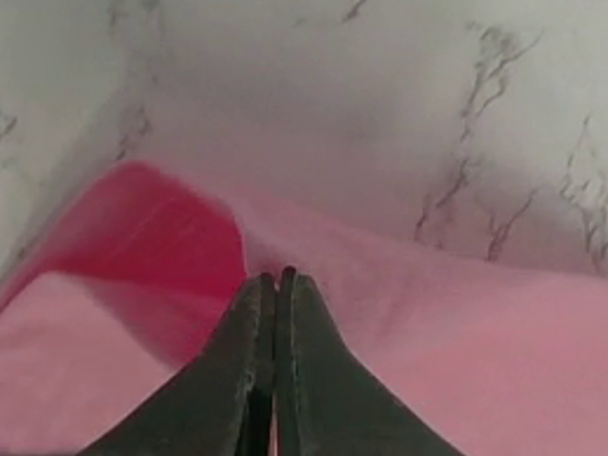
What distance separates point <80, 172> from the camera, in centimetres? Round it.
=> 18 centimetres
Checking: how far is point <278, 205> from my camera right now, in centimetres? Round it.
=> 20 centimetres
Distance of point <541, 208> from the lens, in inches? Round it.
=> 9 inches
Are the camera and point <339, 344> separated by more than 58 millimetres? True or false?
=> true
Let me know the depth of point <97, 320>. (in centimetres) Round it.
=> 20 centimetres
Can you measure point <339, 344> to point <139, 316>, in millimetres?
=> 95 millimetres
